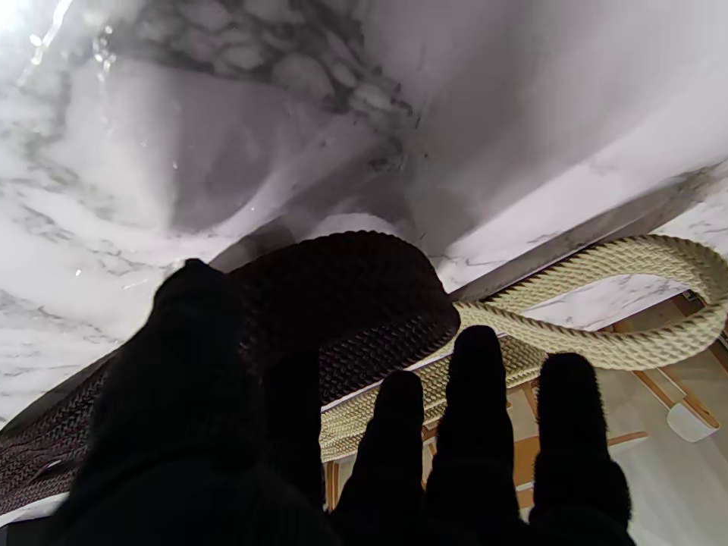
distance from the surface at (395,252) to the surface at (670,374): 63 centimetres
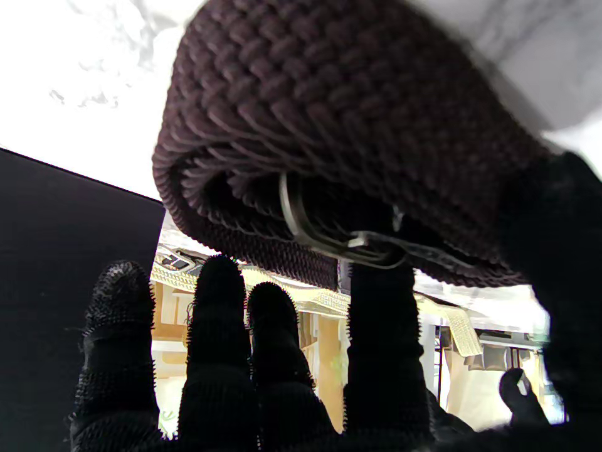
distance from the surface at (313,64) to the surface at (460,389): 265 centimetres
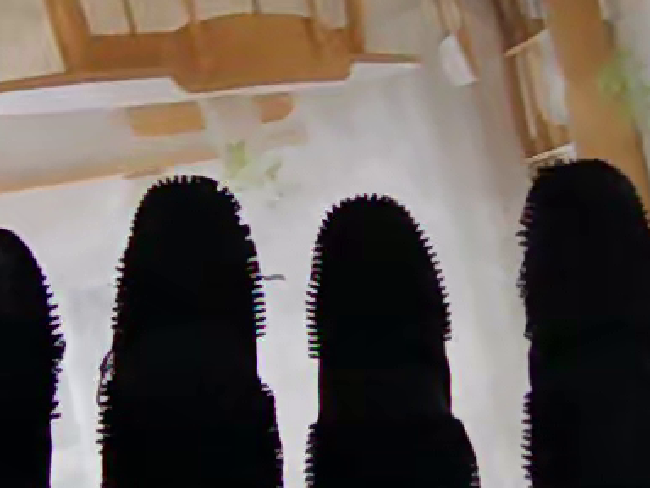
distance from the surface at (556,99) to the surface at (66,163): 57 centimetres
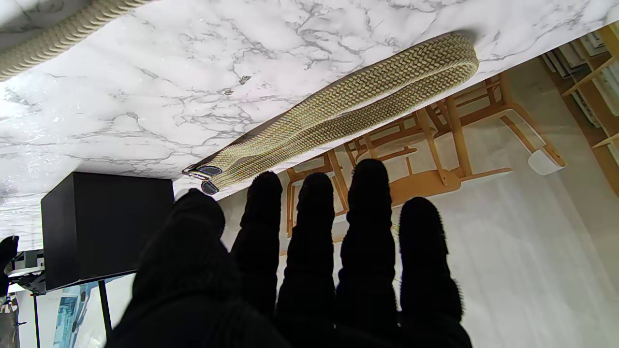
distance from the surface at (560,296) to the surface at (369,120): 46 centimetres
